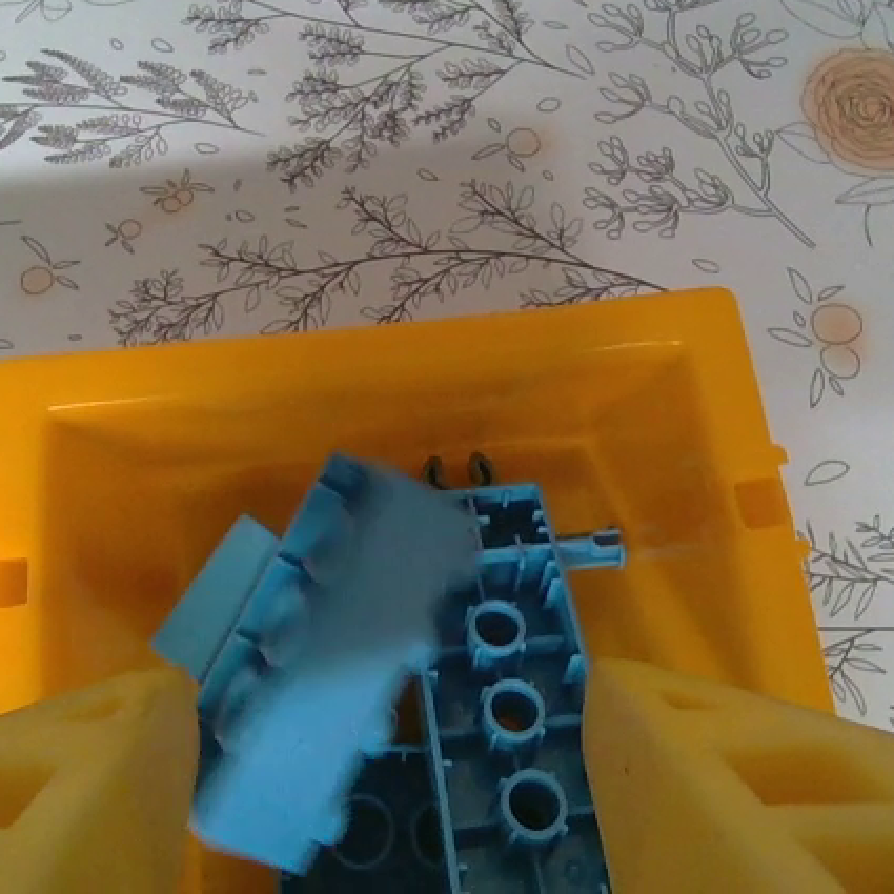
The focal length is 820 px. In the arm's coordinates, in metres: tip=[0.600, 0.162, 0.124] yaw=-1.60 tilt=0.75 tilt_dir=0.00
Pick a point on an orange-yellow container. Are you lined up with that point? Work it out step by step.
Orange-yellow container: at (354, 390)
Where the gripper would land if lowered vertically: (395, 688)
Offset right in the picture ≈ -0.005 m
Offset up in the picture ≈ 0.045 m
Picture right, in the arm's axes = (cos(yaw), sin(yaw)) = (cos(-1.60), sin(-1.60)) = (-0.029, -1.000)
Picture up, in the arm's axes = (-sin(yaw), cos(yaw)) = (1.000, -0.029)
Move = offset right · picture right + offset up · picture up = -0.005 · (-0.029, -1.000) + 0.045 · (1.000, -0.029) = (0.045, 0.004) m
Goal = tip + move = (0.600, 0.162) + (0.045, 0.004) = (0.645, 0.166) m
Distance to move = √(0.045² + 0.004²) = 0.045 m
Lined up (within 0.02 m)? 0.045 ≥ 0.02, so no
